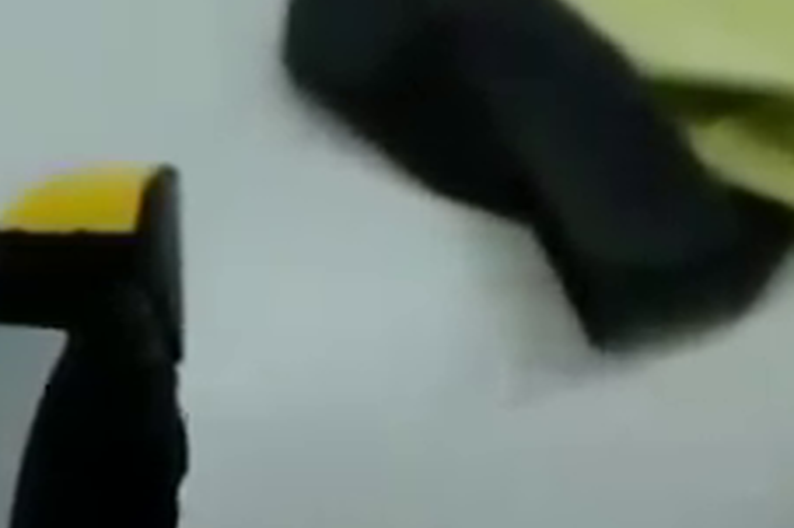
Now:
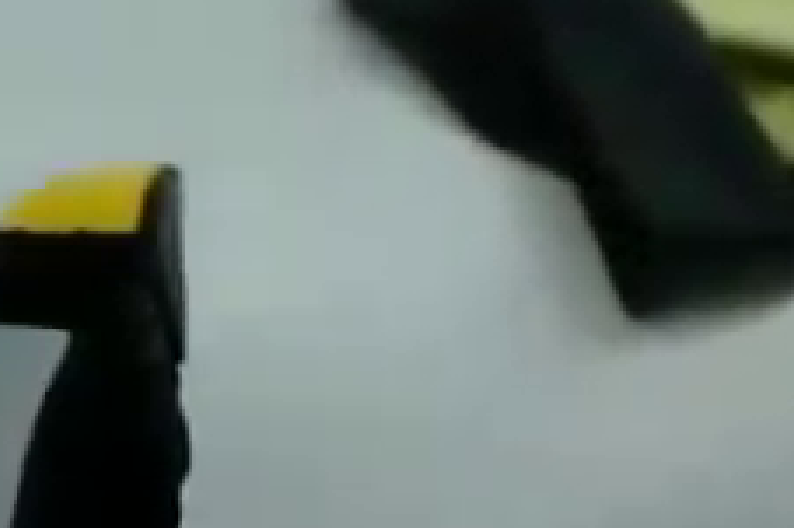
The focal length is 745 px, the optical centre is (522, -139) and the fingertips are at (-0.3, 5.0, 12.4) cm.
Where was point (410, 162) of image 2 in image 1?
[362, 218]
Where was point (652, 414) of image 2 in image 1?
[615, 438]
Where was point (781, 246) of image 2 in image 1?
[727, 272]
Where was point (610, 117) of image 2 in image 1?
[548, 163]
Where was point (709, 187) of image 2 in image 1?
[649, 222]
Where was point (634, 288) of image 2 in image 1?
[595, 320]
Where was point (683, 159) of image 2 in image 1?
[622, 196]
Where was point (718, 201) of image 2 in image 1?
[658, 234]
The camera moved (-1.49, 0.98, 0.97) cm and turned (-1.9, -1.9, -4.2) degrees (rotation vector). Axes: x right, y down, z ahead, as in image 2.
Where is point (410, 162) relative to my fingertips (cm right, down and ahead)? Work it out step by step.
Same point in image 1: (362, 218)
Lens distortion: too large to triangulate
Depth ≈ 18.1 cm
Right of the camera ≈ -2.9 cm
Down from the camera ≈ 7.8 cm
From the fingertips = (right, down, depth) - fingertips = (-2.9, 7.8, 18.1) - (-0.3, 5.0, 12.4) = (-2.6, 2.8, 5.7) cm
Is that point where the fingertips would close? no
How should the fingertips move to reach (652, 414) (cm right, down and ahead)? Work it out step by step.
Same point in image 1: (615, 438)
Lens distortion: too large to triangulate
Depth ≈ 13.9 cm
Right of the camera ≈ 3.1 cm
Down from the camera ≈ 13.2 cm
From the fingertips = (right, down, depth) - fingertips = (3.1, 13.2, 13.9) - (-0.3, 5.0, 12.4) = (3.4, 8.2, 1.5) cm
Is that point where the fingertips would close? no
